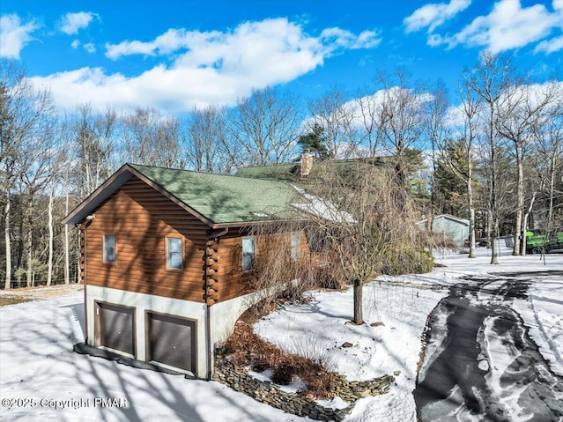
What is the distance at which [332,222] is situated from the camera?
10701 millimetres

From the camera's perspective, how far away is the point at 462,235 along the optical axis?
41.3 m

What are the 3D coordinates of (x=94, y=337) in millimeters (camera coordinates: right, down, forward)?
(-7742, 5258, 14634)

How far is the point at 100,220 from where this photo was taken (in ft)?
47.5

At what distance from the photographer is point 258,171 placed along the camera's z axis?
87.5 ft

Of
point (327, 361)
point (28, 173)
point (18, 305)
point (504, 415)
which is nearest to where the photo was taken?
point (504, 415)

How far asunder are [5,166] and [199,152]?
19.9 m

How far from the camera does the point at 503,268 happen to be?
73.2 feet

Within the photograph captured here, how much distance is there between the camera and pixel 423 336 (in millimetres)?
11729

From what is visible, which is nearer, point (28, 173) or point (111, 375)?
point (111, 375)

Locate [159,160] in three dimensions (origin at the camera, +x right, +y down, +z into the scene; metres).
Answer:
(-14.67, -6.06, 42.58)

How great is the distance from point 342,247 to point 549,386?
6.17m

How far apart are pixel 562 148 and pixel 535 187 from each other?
664 centimetres

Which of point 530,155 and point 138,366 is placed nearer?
point 138,366

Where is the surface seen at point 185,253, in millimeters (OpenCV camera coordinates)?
(-3258, 1435, 11973)

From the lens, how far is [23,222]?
31.9 meters

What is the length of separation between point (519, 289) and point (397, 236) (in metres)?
10.4

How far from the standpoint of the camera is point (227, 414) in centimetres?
920

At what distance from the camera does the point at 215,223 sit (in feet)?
35.9

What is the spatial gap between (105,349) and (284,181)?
12.1 meters

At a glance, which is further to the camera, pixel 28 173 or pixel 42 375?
pixel 28 173

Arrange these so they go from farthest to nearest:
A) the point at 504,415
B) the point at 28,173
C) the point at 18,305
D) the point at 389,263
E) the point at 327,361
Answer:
the point at 28,173 > the point at 18,305 > the point at 389,263 > the point at 327,361 > the point at 504,415

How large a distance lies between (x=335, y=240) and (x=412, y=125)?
93.6 ft
